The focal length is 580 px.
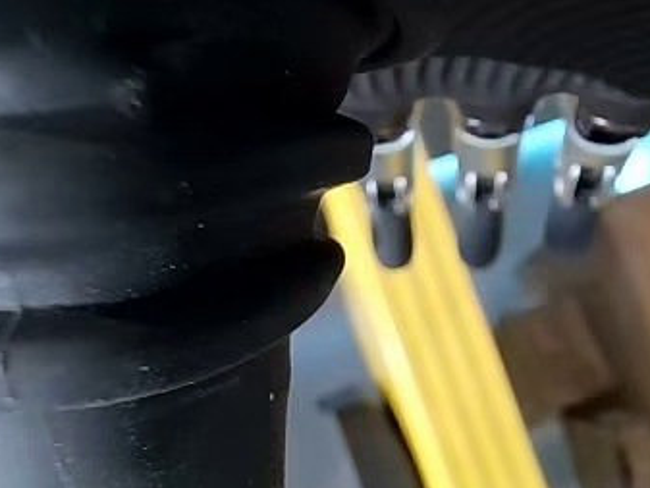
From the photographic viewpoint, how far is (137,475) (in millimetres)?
67

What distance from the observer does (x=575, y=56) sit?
0.281 feet

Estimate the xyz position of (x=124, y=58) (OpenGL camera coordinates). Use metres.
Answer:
(-0.015, 0.014, -0.049)

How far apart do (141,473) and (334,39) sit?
52 mm

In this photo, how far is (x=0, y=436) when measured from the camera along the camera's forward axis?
0.205 ft

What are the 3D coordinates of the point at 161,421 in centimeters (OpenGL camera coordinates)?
(-1.8, -2.0, -6.6)

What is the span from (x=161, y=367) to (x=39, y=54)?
0.091ft

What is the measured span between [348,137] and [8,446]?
48 mm

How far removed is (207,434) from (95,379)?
1.7 cm

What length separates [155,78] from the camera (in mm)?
50

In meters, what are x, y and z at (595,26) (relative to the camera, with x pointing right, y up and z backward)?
(0.037, 0.030, -0.080)

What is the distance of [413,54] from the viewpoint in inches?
2.94

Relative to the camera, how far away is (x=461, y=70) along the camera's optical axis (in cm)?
9.1

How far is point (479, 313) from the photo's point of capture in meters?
0.37

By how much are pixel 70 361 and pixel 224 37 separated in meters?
0.03

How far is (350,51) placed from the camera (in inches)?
2.55

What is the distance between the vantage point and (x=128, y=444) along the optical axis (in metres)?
0.07

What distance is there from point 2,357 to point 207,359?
1.7 cm
